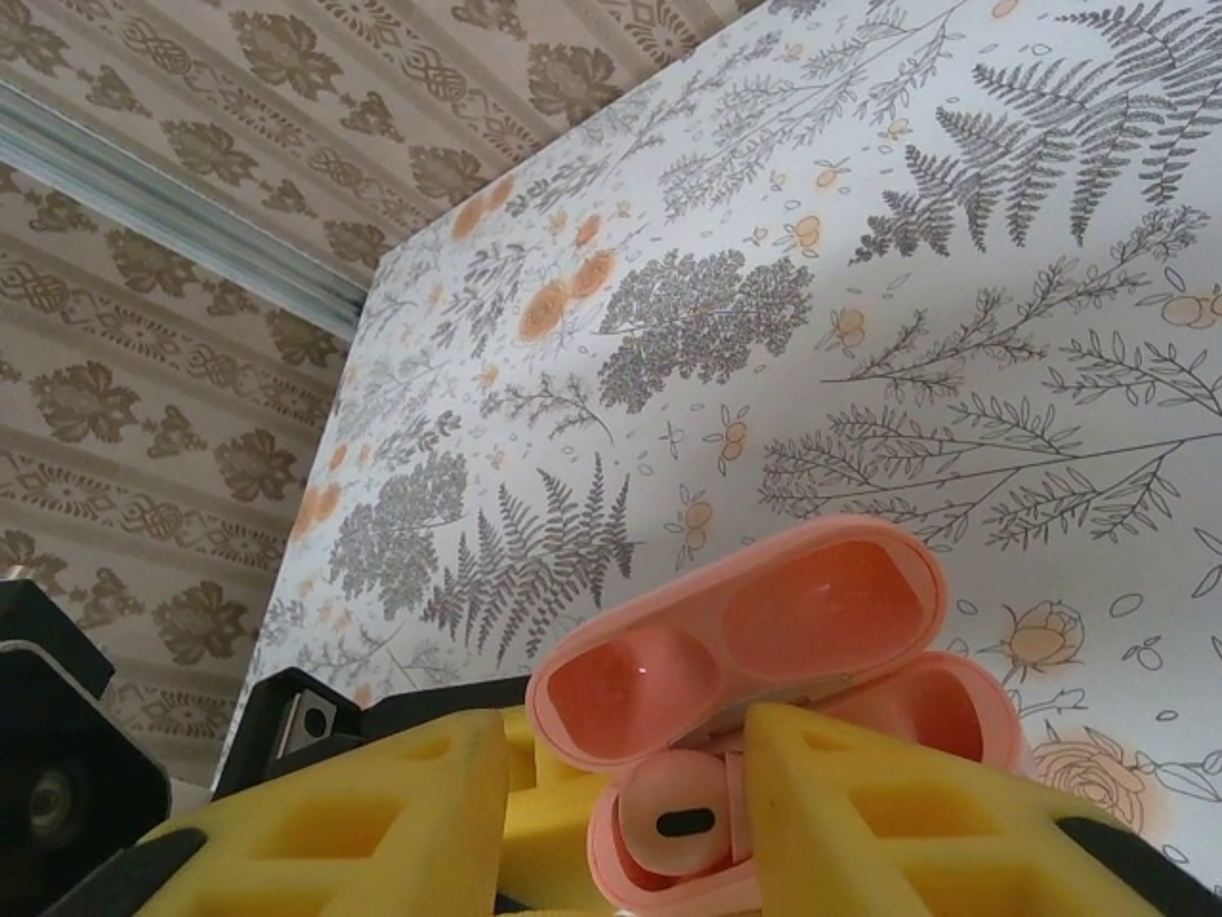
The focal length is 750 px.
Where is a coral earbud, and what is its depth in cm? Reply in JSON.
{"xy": [676, 793], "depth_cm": 9.8}
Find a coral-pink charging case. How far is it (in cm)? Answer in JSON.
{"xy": [821, 619], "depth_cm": 9.9}
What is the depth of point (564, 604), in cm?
33.8
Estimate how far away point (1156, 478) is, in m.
0.196
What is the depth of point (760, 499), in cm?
28.4
